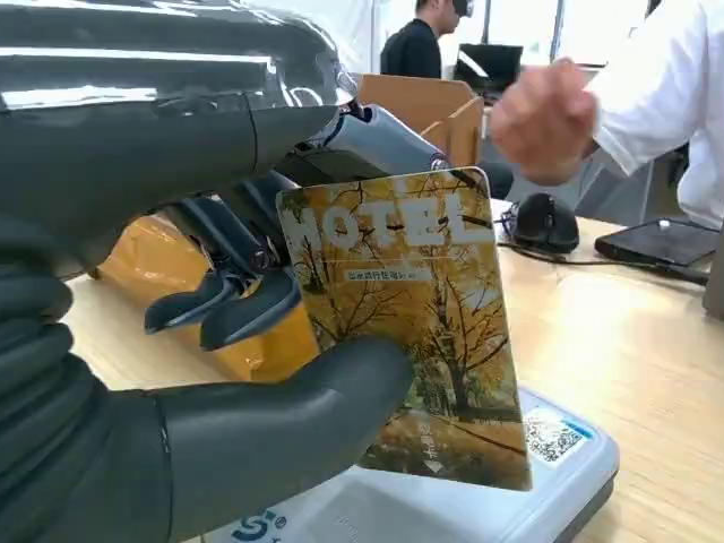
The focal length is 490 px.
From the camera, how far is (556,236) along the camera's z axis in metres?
0.441

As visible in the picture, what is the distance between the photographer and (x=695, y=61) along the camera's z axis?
1.548ft

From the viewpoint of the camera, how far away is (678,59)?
474mm

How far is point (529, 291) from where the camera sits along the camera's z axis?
372 mm
